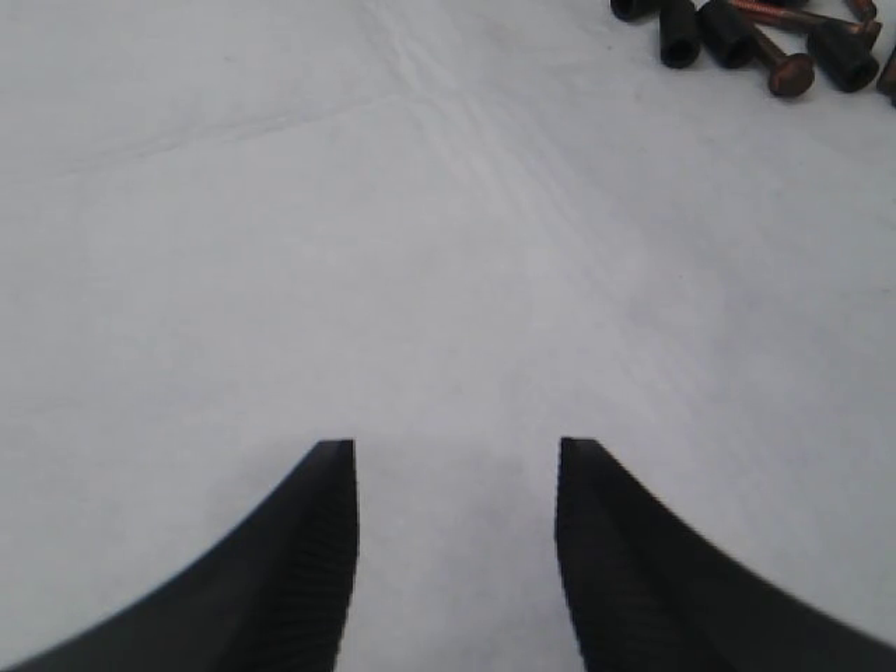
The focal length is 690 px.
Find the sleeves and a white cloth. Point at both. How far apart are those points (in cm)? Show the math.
Sleeves: at (682, 28), depth ≈ 33.3 cm
White cloth: at (422, 252), depth ≈ 26.0 cm
Gap in the image plane ≈ 16.5 cm
Depth gap = 33.3 - 26.0 = 7.3 cm
Total distance = sqrt(gap in the image plane^2 + depth gap^2) = sqrt(16.5^2 + 7.3^2) = 18.0 cm
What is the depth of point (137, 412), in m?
0.216
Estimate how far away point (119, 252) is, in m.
0.254
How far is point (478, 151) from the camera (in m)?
0.295
